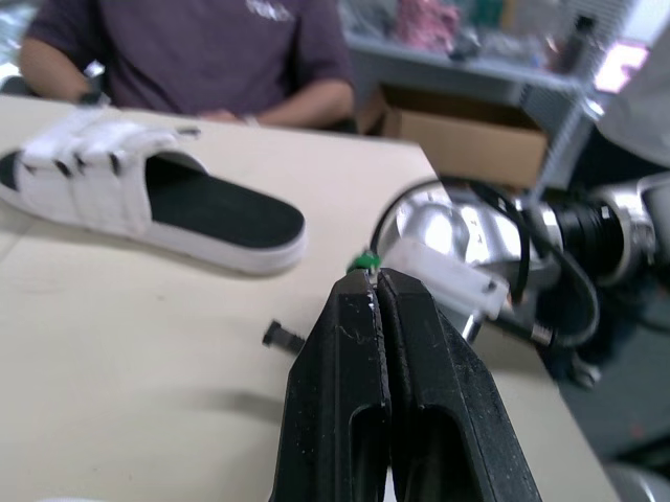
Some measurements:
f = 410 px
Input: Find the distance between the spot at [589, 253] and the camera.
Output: 28.0 centimeters
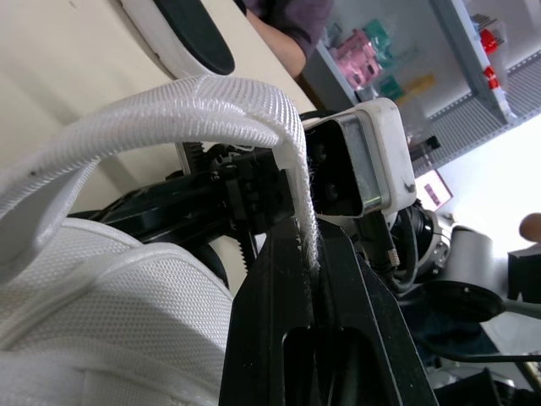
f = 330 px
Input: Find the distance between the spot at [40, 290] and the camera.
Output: 8.0 centimeters
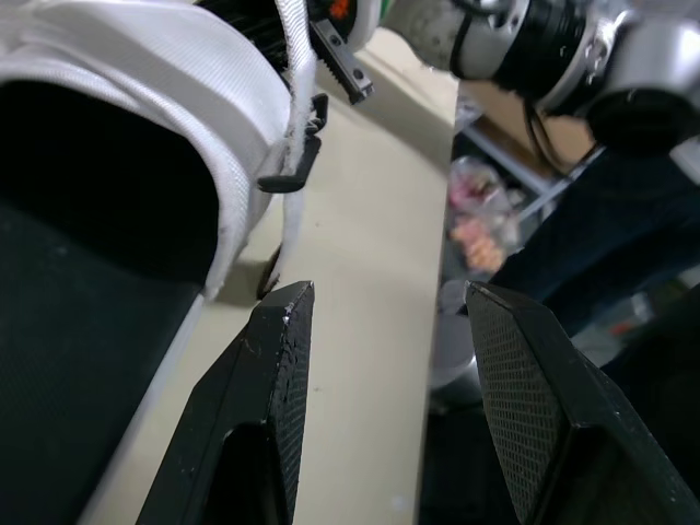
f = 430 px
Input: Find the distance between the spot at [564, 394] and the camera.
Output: 6.1 centimeters
